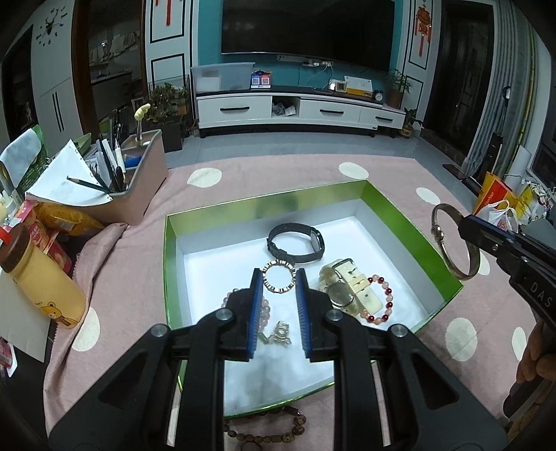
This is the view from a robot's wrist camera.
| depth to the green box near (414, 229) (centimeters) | 22.2 |
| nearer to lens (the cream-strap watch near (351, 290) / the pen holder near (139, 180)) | cream-strap watch |
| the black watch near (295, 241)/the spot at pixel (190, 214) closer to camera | spot at pixel (190, 214) |
